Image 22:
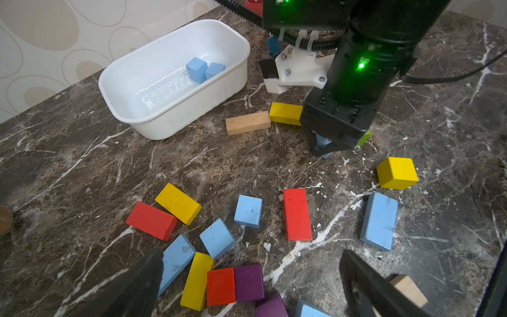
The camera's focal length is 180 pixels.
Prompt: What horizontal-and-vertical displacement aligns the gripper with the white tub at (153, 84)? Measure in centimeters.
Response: left by 20.3 and up by 4.9

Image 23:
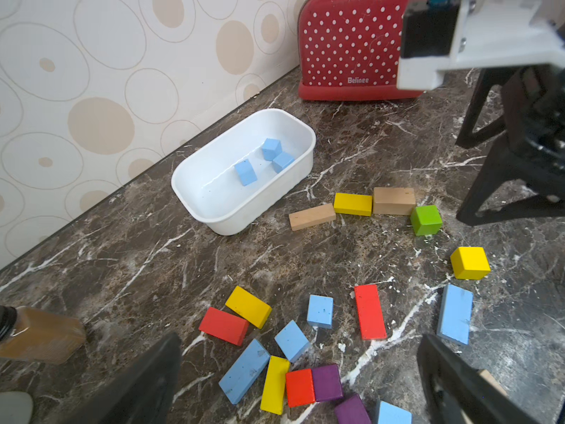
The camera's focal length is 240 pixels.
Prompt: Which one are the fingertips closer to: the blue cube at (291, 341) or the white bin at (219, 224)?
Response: blue cube

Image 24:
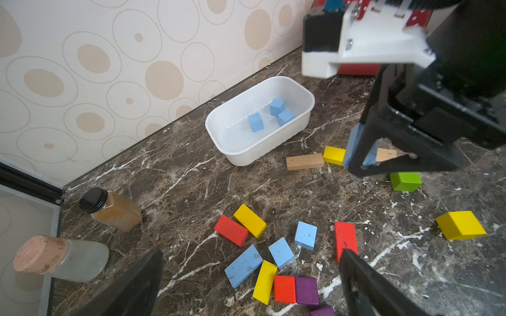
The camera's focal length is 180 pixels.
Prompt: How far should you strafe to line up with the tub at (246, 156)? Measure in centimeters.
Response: left by 1.0

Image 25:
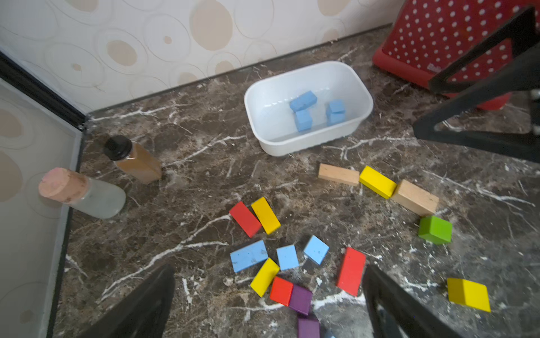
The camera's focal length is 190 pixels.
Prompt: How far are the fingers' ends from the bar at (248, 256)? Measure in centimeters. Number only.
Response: 24.1

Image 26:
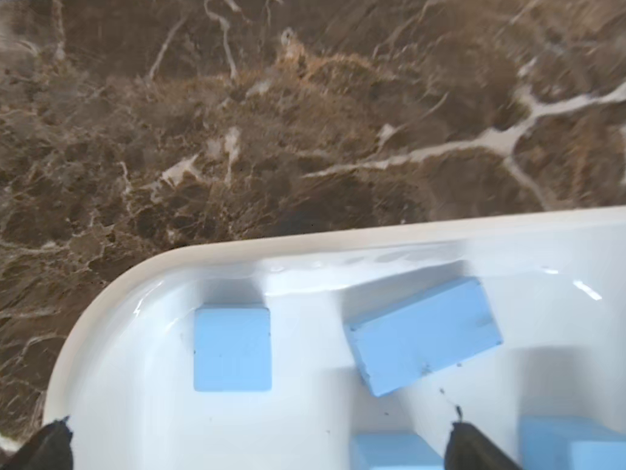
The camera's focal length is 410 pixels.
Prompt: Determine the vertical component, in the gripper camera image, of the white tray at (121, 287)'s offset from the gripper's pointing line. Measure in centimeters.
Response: up by 1.1

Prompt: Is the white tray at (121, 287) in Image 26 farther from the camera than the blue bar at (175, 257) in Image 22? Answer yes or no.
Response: no

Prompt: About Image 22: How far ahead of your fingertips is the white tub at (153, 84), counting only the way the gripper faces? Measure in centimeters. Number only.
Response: 32.8

